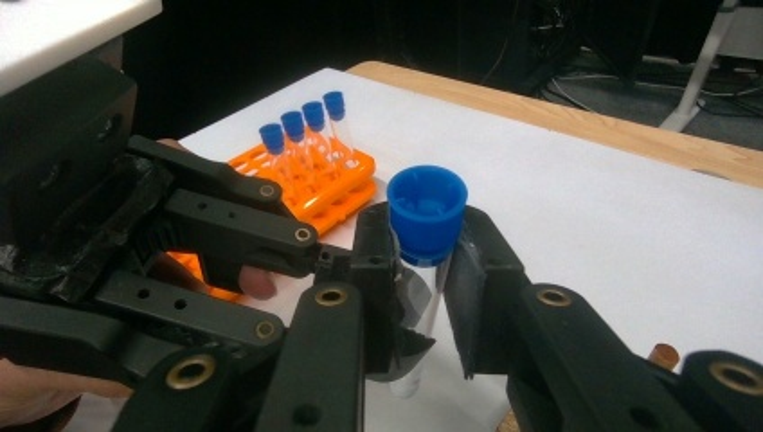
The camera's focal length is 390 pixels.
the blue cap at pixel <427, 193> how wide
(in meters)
About 0.012 m, judging by the image.
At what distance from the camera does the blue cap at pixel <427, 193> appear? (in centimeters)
Roughly 7.1 cm from the viewpoint.
